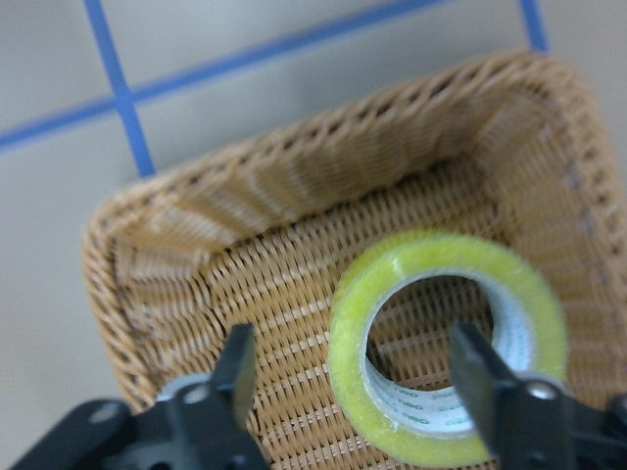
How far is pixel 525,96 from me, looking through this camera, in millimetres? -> 204
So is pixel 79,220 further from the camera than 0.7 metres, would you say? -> no
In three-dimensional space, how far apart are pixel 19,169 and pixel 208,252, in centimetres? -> 13.0
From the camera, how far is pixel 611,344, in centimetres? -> 21.5
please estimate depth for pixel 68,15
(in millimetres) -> 271
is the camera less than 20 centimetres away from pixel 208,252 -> no
